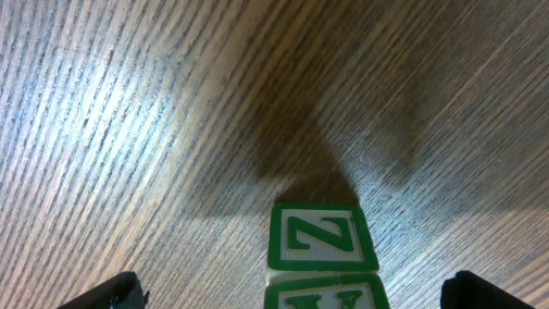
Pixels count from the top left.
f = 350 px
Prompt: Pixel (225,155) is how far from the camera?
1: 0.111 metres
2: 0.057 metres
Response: 1: 0.111 metres

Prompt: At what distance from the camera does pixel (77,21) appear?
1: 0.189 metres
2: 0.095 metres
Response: 2: 0.095 metres

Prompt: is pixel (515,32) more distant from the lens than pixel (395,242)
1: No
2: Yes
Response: 1: No

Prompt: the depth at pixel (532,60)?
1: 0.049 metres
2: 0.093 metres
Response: 2: 0.093 metres

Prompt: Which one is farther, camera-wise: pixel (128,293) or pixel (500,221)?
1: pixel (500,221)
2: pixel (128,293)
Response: 1: pixel (500,221)

